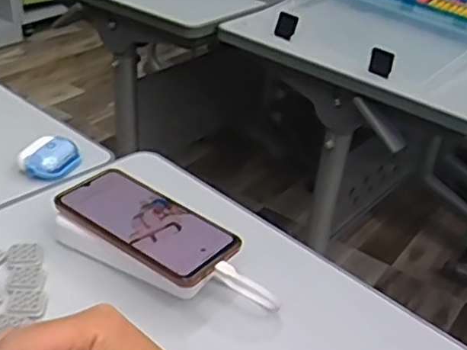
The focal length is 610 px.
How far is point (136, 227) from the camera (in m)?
0.525
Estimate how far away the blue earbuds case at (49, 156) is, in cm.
64.7
